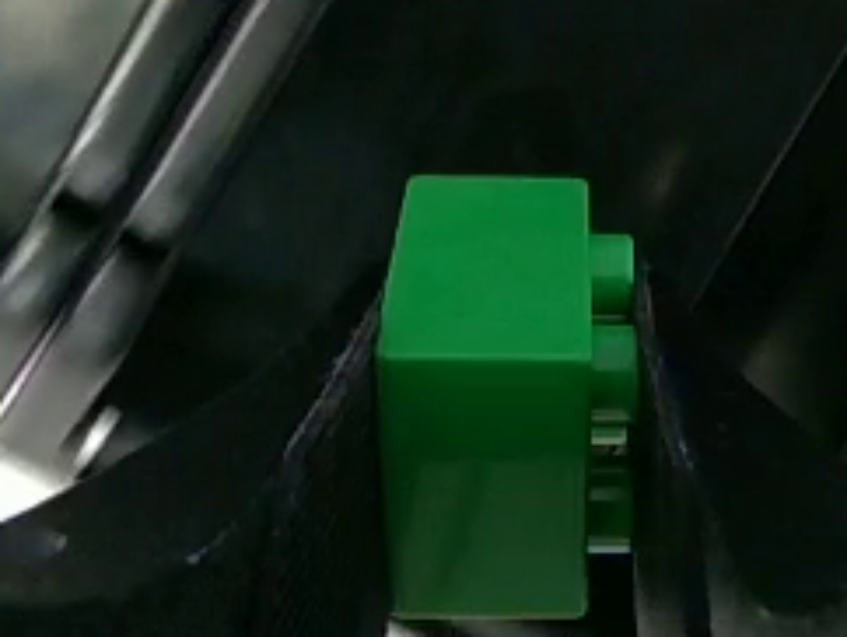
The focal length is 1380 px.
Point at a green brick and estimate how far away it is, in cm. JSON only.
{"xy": [495, 393], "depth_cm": 12.1}
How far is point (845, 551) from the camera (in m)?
0.076
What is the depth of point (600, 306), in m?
0.135
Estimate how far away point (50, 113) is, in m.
0.250
